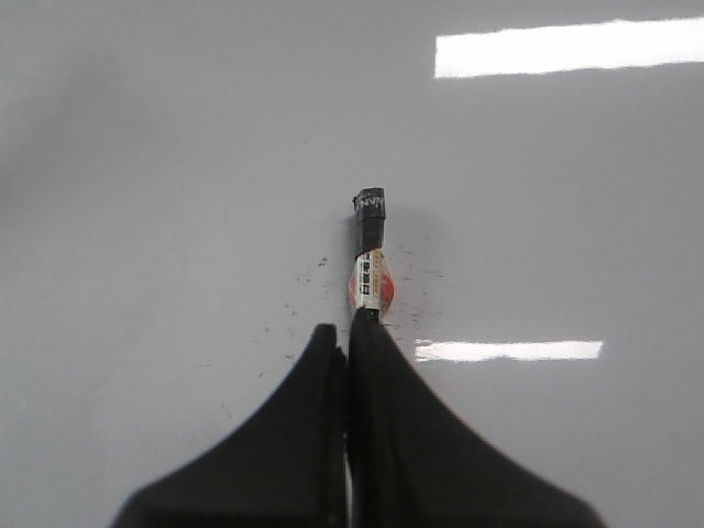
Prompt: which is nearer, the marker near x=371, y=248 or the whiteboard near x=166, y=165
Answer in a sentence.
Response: Between the marker near x=371, y=248 and the whiteboard near x=166, y=165, the one that comes first in depth is the marker.

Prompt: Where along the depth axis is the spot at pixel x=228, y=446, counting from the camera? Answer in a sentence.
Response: From the viewpoint of this photo, the spot at pixel x=228, y=446 is 7.1 cm away.

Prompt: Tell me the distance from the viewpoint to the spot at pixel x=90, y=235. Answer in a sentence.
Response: Seen from the camera, the spot at pixel x=90, y=235 lies at a depth of 38.3 cm.

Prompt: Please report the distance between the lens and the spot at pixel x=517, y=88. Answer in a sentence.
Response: The z-distance from the camera to the spot at pixel x=517, y=88 is 39.2 cm.

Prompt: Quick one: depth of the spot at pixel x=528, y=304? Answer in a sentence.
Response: In this image, the depth of the spot at pixel x=528, y=304 is roughly 35.3 cm.

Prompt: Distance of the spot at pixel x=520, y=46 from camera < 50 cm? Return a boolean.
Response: true

